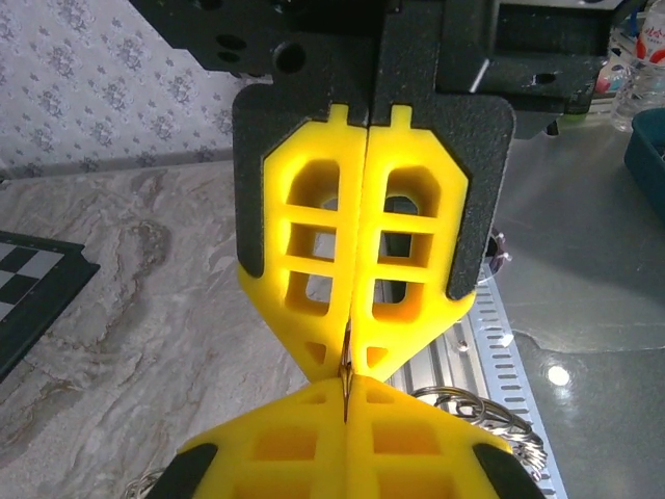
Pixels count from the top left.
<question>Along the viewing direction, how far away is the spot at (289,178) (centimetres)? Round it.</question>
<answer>Approximately 8 centimetres.</answer>
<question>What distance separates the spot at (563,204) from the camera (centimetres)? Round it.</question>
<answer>Approximately 54 centimetres.</answer>
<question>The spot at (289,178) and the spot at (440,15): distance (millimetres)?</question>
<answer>Approximately 39 millimetres.</answer>
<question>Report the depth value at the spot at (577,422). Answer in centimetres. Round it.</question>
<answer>Approximately 36 centimetres.</answer>
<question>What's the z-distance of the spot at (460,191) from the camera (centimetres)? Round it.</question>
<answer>Approximately 8 centimetres.</answer>
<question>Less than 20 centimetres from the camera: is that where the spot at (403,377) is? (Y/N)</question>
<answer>N.</answer>
